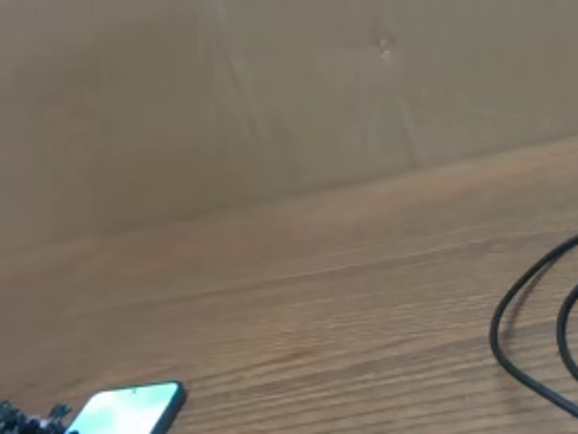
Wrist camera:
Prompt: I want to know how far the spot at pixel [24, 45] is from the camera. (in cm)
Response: 74.3

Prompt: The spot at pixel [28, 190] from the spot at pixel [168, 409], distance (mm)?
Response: 467

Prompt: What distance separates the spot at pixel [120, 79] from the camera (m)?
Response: 0.724

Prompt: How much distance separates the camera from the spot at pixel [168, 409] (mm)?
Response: 454

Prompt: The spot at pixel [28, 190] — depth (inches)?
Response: 33.0

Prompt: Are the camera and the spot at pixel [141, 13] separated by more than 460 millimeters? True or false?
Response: True.

